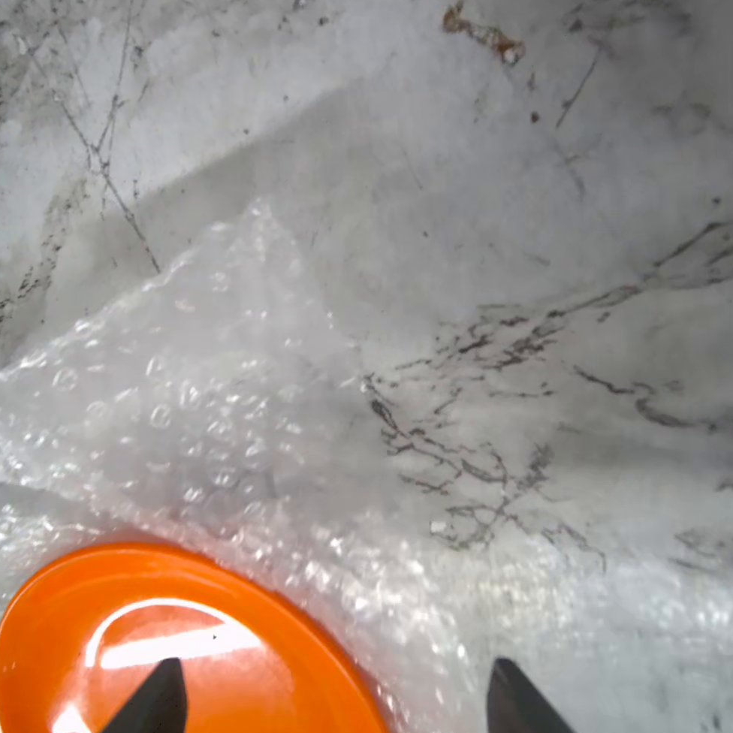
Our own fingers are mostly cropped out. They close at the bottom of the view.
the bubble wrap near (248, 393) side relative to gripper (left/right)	Left
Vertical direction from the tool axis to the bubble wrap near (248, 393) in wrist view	Up
